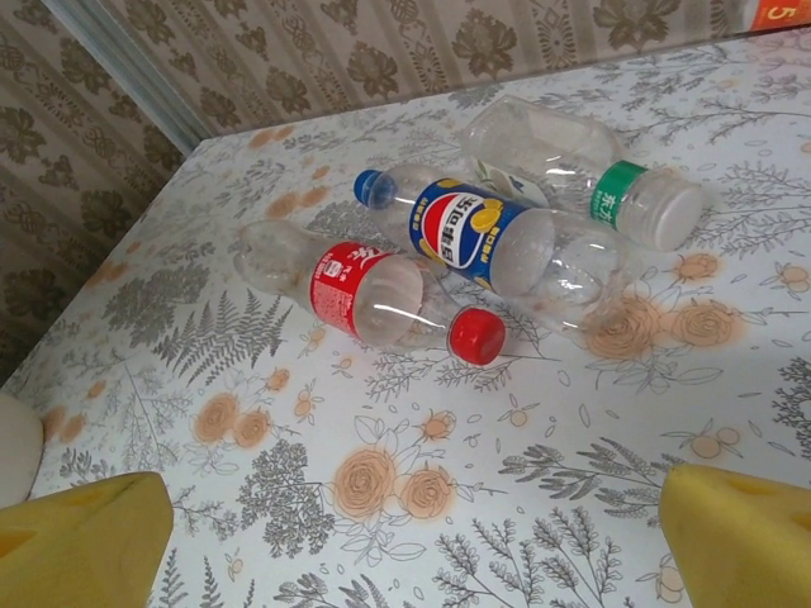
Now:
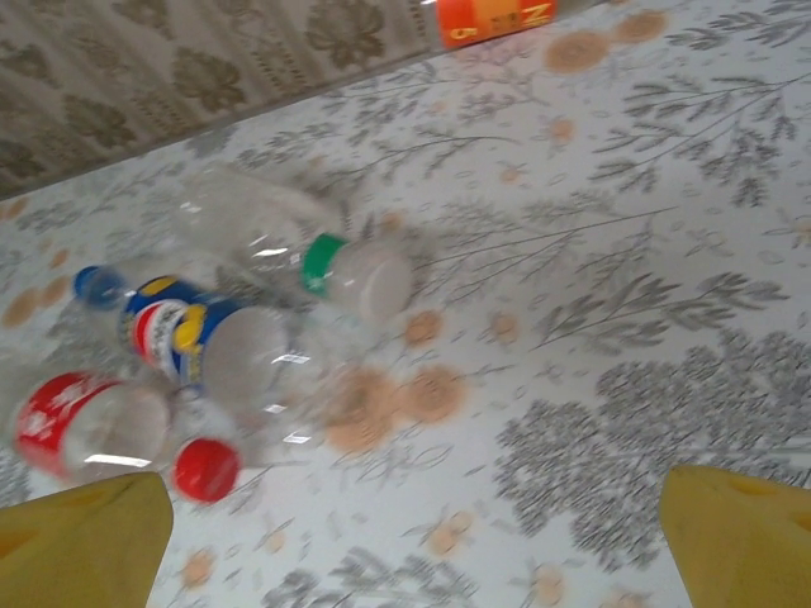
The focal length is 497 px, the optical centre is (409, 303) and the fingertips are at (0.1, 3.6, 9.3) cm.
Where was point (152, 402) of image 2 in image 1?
[429, 275]
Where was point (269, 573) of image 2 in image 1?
[510, 442]
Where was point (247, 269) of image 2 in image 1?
[537, 184]
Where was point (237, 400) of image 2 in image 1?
[517, 287]
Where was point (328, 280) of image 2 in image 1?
[623, 202]
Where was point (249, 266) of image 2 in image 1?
[539, 181]
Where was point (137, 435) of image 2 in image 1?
[416, 297]
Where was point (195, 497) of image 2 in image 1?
[464, 357]
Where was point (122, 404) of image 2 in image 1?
[405, 270]
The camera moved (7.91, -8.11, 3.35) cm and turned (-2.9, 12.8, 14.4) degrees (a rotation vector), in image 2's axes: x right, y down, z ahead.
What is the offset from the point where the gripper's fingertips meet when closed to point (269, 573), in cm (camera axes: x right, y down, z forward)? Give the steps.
Same point in image 1: (510, 442)
Lens distortion: small
Without the rotation = (510, 442) rotated by (2.9, -12.8, -14.4) degrees = (425, 397)
Parallax in y = 397 - 573 = -176 px
Pixels from centre = 397 - 303 = 94 px
Depth = (focal length * move down - pixels from centre * move ahead) / parallax = (497 * (-8.11) - 94 * 3.35) / (-176) = (-4030.67 - 314.9) / (-176) = -4345.57 / (-176) = 24.7 cm
Right of the camera: about -7.0 cm
Down from the camera: about 13.6 cm
From the fingertips = (right, down, depth) - fingertips = (-7.0, 13.6, 24.7) - (0.1, 3.6, 9.3) = (-7.1, 10.0, 15.4) cm
Between the fingers? no
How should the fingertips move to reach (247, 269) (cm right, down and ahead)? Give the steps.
Same point in image 1: (537, 184)
Lens distortion: small
Without the rotation = (537, 184) rotated by (2.9, -12.8, -14.4) degrees = (389, 146)
Parallax in x = 389 - 247 = 142 px
Pixels from centre = 389 - 409 = -20 px
Depth = (focal length * move right - pixels from centre * move ahead) / parallax = (497 * 7.91 - (-20) * 3.35) / 142 = (3931.27 - (-67)) / 142 = 3998.27 / 142 = 28.2 cm
Right of the camera = (x - centre x) * depth / focal length = (247 - 409) * 28.2 / 497 = -9.2 cm
Down from the camera = (y - centre y) * depth / focal length = (269 - 303) * 28.2 / 497 = -1.9 cm
From the fingertips = (right, down, depth) - fingertips = (-9.2, -1.9, 28.2) - (0.1, 3.6, 9.3) = (-9.3, -5.5, 18.9) cm
Between the fingers? no
